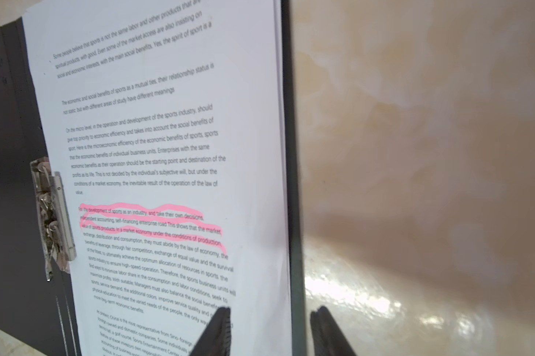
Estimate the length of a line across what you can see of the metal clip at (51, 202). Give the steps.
Real size: about 9.8 cm
Edges: (45, 157), (61, 270)
Size in the image = sqrt((61 - 45)^2 + (270 - 157)^2) = 114 px
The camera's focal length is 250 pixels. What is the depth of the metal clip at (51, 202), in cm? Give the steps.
Depth = focal length * real size / size in the image = 250 * 9.8 / 114 = 21.5 cm
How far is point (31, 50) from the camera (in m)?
0.194
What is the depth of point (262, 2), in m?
0.114
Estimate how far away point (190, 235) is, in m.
0.152
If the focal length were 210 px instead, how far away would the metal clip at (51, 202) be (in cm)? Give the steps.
Depth = focal length * real size / size in the image = 210 * 9.8 / 114 = 18.1 cm
